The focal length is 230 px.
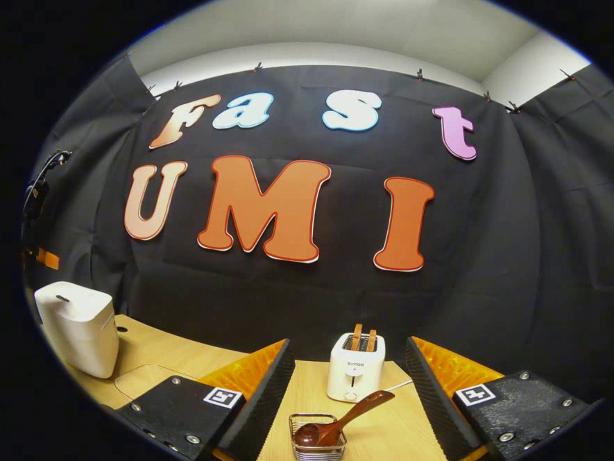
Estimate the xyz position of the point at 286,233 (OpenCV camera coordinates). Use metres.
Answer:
(-0.055, 0.009, 0.608)

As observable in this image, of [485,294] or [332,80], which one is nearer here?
[485,294]

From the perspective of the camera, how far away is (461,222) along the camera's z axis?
0.608m

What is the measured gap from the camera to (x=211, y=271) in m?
0.612

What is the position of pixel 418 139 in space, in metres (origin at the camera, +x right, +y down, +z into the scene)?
(0.371, -0.371, 0.653)

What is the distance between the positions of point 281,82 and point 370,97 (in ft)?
1.156

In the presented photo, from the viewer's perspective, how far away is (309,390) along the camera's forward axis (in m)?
0.423

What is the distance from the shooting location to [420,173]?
0.632 metres

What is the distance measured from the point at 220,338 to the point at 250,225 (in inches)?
17.07

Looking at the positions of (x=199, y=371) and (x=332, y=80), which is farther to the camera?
(x=332, y=80)

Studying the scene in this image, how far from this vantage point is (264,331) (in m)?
0.610

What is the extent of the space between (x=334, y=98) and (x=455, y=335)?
1.025 meters

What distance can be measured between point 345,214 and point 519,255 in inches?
26.39

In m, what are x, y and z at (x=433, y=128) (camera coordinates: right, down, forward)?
(0.454, -0.453, 0.664)

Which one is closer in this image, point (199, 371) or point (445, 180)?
point (199, 371)

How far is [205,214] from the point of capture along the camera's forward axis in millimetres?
619

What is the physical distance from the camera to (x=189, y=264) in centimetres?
61.4

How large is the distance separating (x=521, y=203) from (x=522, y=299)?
432 mm

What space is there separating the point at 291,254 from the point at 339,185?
0.849ft

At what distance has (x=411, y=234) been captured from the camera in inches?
23.77

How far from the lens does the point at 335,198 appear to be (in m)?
0.620
